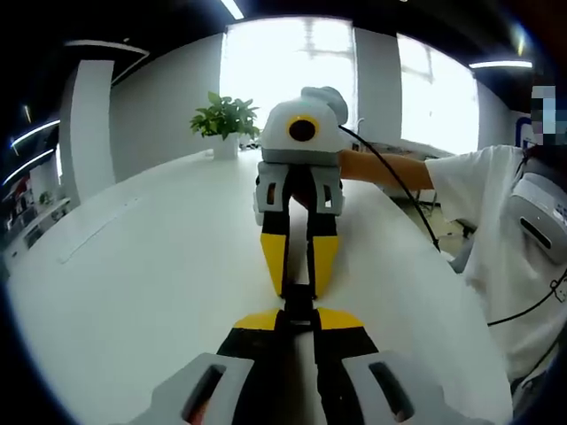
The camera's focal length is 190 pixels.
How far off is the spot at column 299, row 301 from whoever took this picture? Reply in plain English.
From the lens, the spot at column 299, row 301 is about 12.9 cm away.

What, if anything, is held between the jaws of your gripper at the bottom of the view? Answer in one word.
Nothing

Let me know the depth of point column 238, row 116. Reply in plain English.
The photo places point column 238, row 116 at a depth of 80.5 cm.

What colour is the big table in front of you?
The table is white.

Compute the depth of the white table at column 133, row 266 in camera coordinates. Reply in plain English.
Relative to the camera, the white table at column 133, row 266 sits at a depth of 15.6 cm.

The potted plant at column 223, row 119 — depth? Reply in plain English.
Along the camera's viewing axis, the potted plant at column 223, row 119 is 77.9 cm out.

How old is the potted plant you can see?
I can't tell the plant's age from the photo.

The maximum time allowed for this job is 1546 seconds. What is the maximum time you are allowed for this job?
The maximum time allowed is 1546 seconds.

